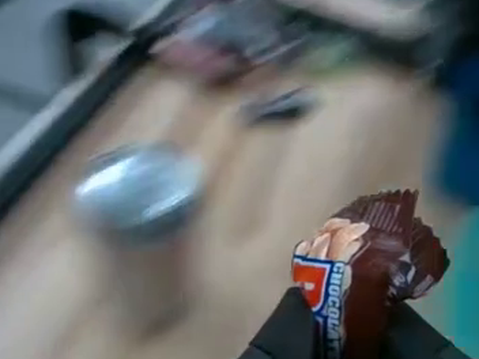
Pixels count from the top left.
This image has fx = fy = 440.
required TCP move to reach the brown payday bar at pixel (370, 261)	0.2 inches to the right; 0.9 inches up; 0.8 inches back.
